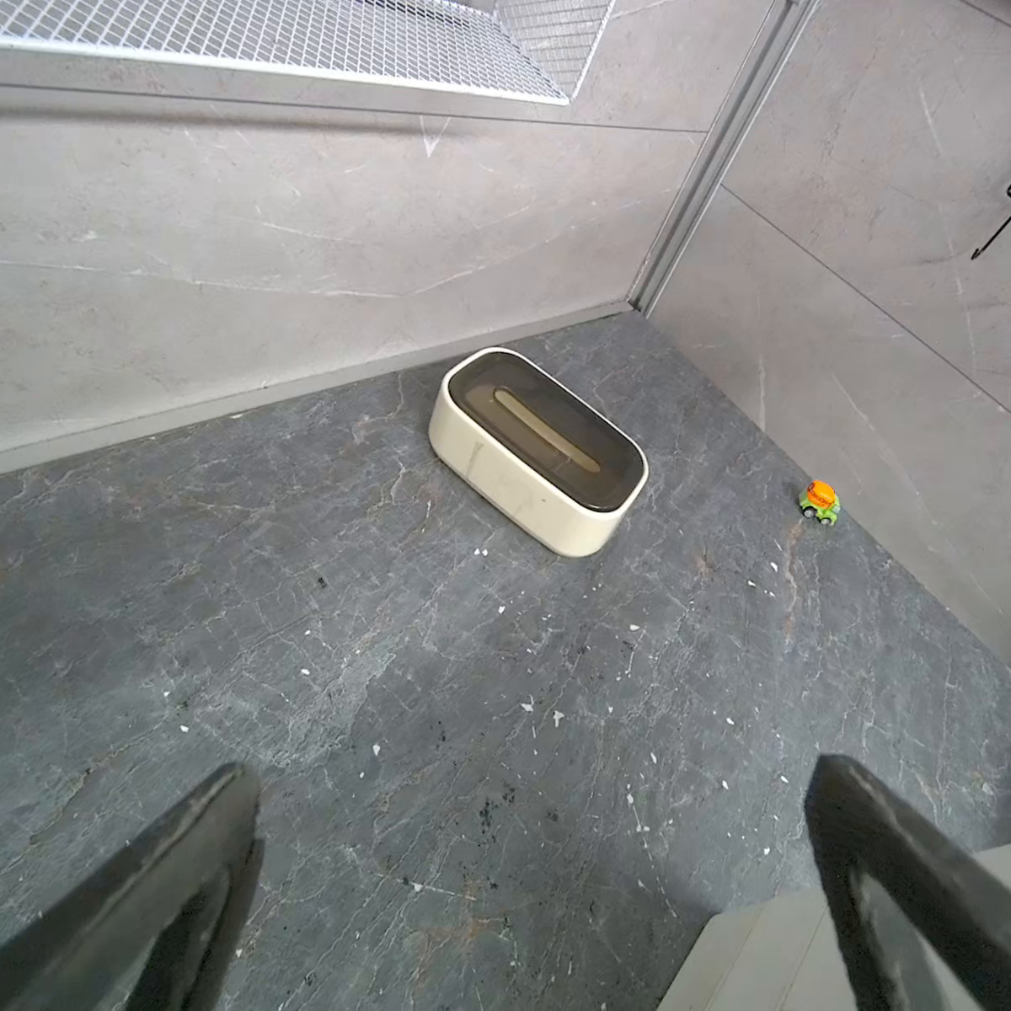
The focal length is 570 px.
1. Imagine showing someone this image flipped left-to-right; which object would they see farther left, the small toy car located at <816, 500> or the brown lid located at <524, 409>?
the small toy car
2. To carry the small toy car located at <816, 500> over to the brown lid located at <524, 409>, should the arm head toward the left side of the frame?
yes
